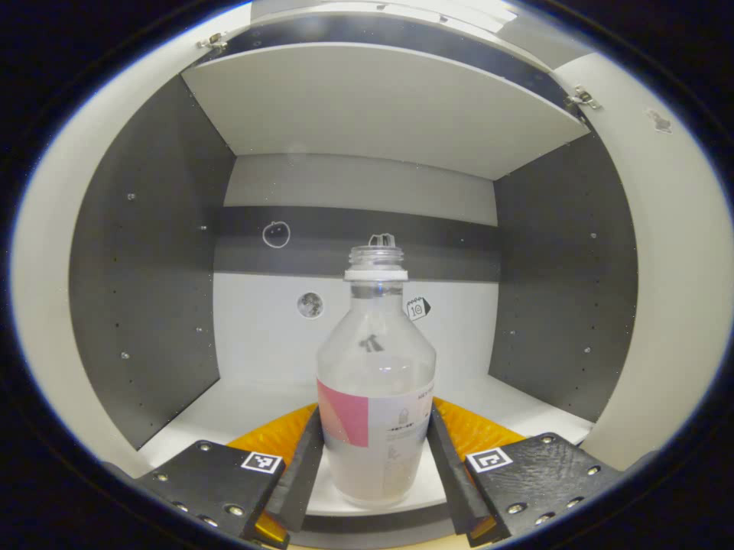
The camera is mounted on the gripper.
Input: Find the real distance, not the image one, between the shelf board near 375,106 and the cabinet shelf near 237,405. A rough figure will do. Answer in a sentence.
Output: Between the shelf board near 375,106 and the cabinet shelf near 237,405, the distance is 49 cm.
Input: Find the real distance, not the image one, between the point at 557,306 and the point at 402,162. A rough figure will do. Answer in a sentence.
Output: Between the point at 557,306 and the point at 402,162, the distance is 37 cm.
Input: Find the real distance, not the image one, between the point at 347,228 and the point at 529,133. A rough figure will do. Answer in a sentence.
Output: Between the point at 347,228 and the point at 529,133, the distance is 33 cm.
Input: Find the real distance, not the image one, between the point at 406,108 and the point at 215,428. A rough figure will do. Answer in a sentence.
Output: Between the point at 406,108 and the point at 215,428, the distance is 51 cm.
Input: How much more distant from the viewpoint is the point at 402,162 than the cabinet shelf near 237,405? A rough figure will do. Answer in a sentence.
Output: The depth gap between the cabinet shelf near 237,405 and the farther point at 402,162 is 12 cm.
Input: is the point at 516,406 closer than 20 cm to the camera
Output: no
